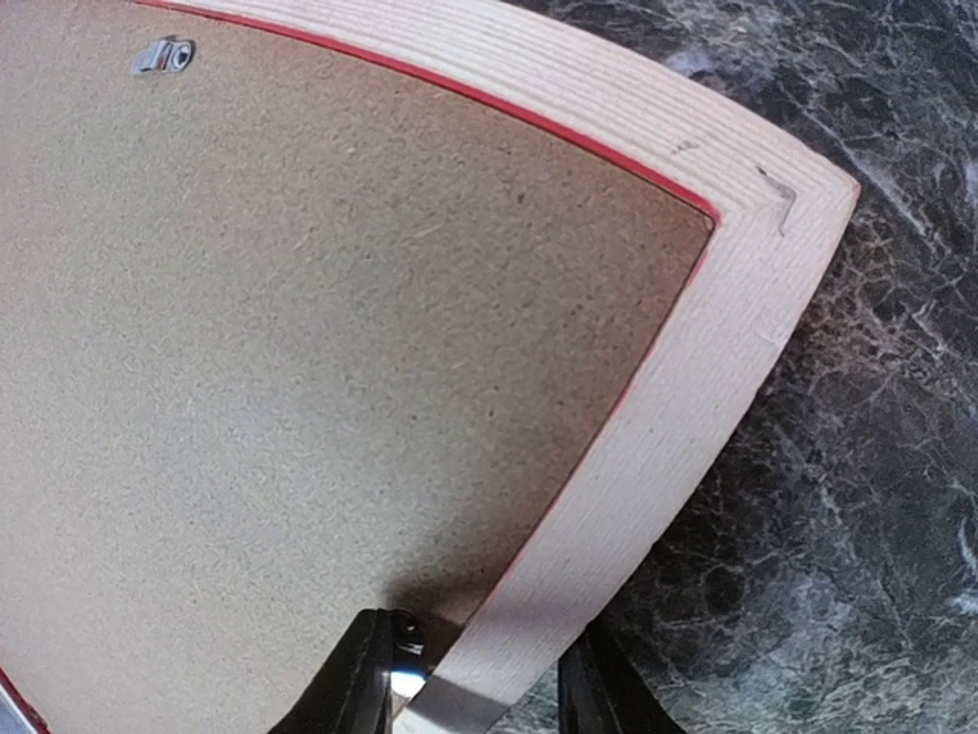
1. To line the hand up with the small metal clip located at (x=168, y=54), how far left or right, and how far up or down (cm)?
7.5 centimeters left / 11.4 centimeters up
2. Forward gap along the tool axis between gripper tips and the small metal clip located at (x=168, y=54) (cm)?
5.7 centimeters
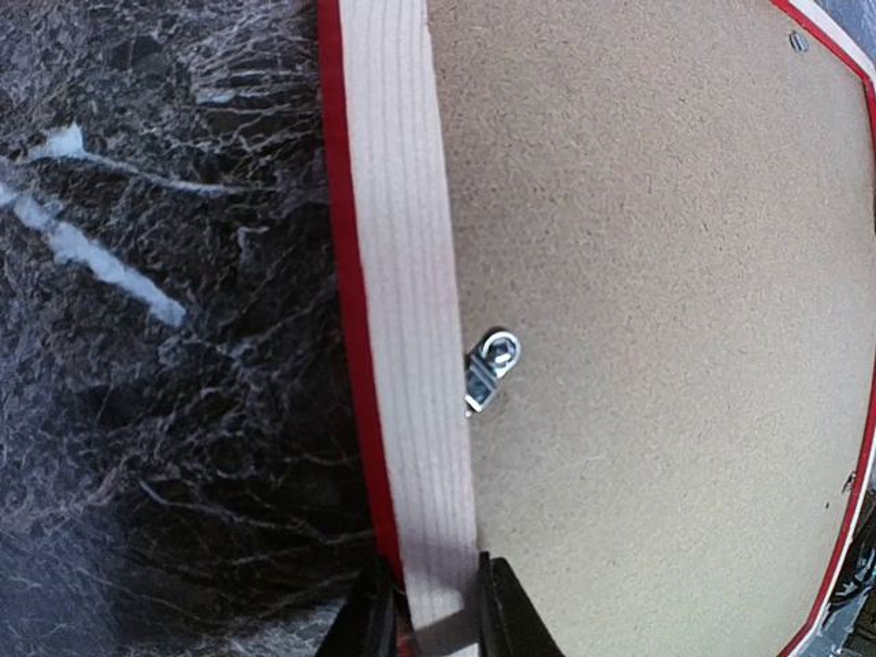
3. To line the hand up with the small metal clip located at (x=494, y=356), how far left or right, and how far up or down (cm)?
1.1 centimeters right / 4.5 centimeters up
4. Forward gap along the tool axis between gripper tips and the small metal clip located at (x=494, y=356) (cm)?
1.9 centimeters
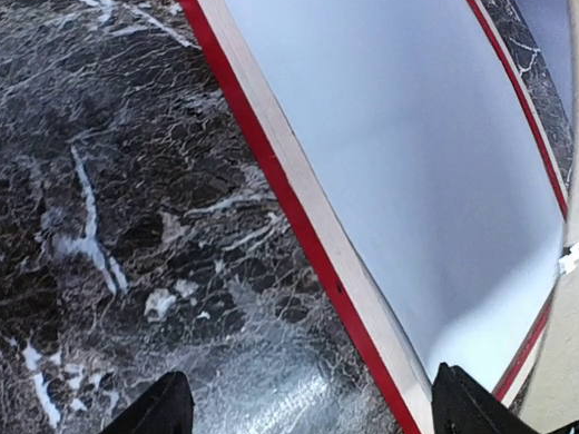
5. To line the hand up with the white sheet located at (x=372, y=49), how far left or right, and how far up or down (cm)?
4.8 centimeters right / 7.3 centimeters up
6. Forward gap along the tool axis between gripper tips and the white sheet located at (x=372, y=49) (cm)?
23.0 centimeters
